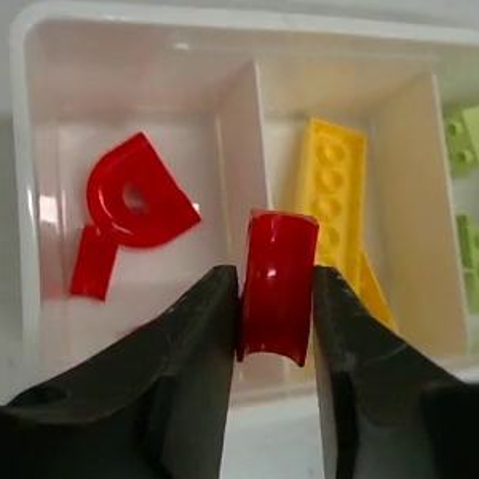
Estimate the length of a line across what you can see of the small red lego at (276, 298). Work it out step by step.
Actual span ~ 3.1 cm
Opposite edges: (272, 352), (285, 212)
Span in pixels = sqrt((285 - 272)**2 + (352 - 212)**2) = 141 px
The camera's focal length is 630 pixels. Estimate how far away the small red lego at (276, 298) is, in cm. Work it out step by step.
Distance = focal length * actual span / span in pixels = 630 * 3.1 / 141 = 13.9 cm
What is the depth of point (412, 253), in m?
0.309
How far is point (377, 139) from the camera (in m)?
0.335
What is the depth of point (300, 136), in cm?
32.1
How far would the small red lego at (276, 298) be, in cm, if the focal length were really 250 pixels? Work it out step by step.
Distance = focal length * actual span / span in pixels = 250 * 3.1 / 141 = 5.5 cm
